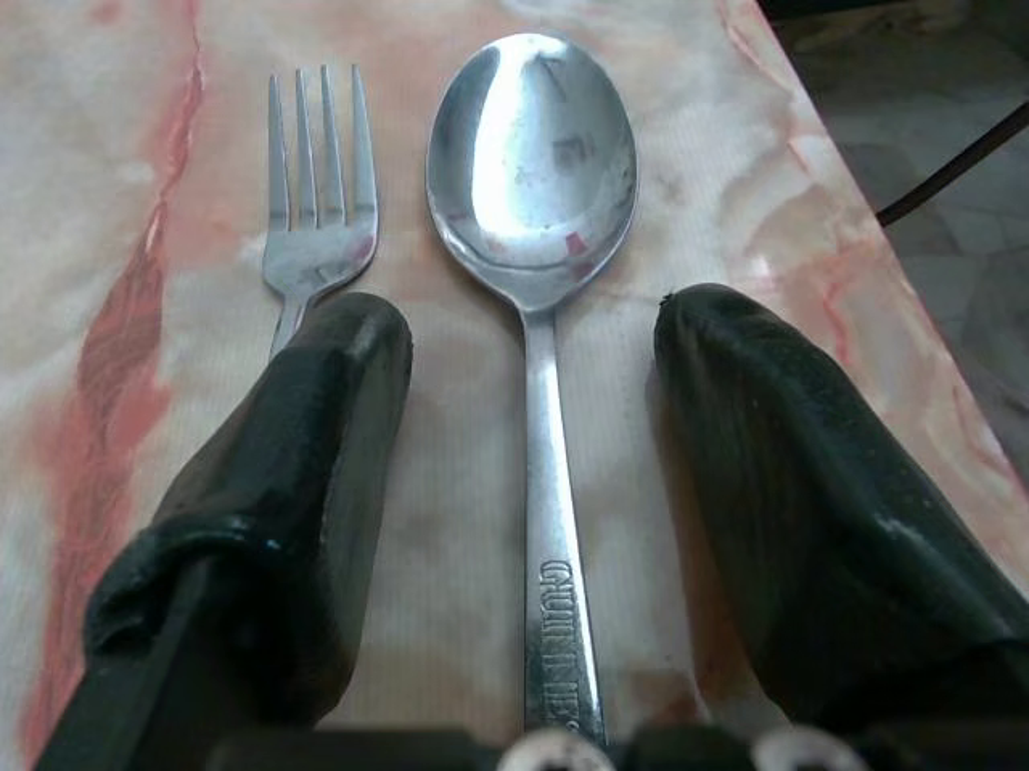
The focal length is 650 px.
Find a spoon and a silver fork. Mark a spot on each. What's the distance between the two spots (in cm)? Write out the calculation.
Spoon: pixel (531, 164), depth ≈ 12.0 cm
Silver fork: pixel (315, 252), depth ≈ 12.9 cm
Difference across the image ≈ 4.5 cm
Depth difference = 12.9 - 12.0 = 0.9 cm
Distance = √(difference across the image² + depth difference²) = √(4.5² + 0.9²) = 4.6 cm
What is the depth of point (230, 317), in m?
0.124
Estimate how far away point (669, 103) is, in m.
0.151
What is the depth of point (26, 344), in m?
0.126
